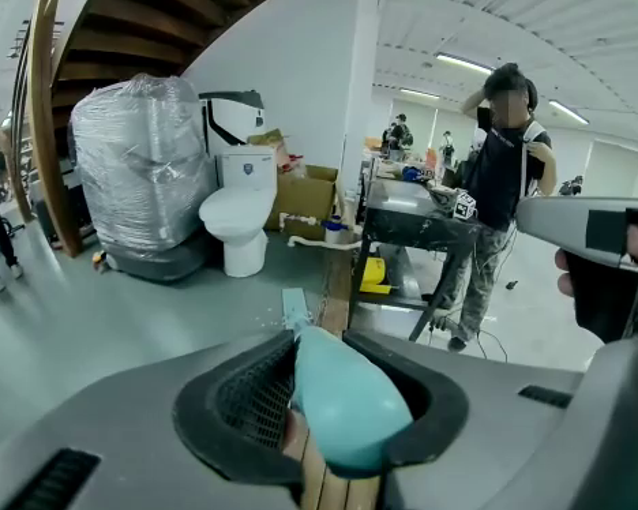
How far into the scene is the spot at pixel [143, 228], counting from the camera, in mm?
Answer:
1047 millimeters.
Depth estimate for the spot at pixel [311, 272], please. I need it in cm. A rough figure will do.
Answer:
164 centimeters.
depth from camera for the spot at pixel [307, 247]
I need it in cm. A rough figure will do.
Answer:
191 centimeters.
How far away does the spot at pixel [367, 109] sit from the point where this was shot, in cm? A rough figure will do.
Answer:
274 centimeters.
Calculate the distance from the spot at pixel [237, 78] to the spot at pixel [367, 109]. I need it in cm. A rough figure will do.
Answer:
199 centimeters.
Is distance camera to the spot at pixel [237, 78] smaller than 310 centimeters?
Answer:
Yes.
